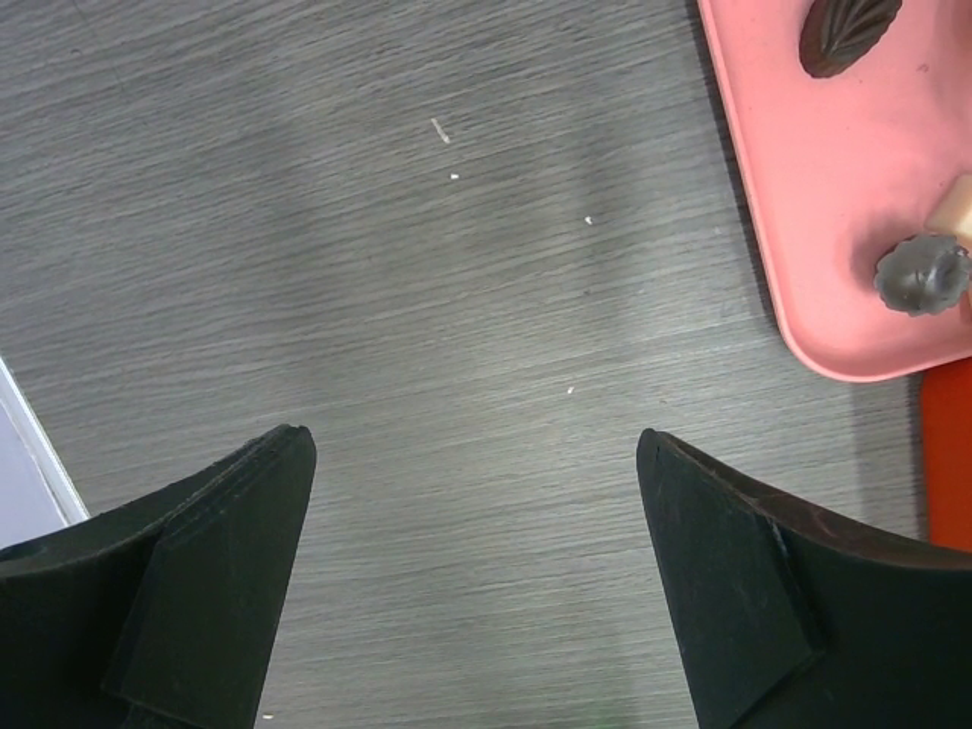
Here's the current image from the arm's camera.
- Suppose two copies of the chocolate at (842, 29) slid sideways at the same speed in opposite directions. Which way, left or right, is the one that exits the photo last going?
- Left.
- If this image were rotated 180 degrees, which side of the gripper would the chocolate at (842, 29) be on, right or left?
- Left.
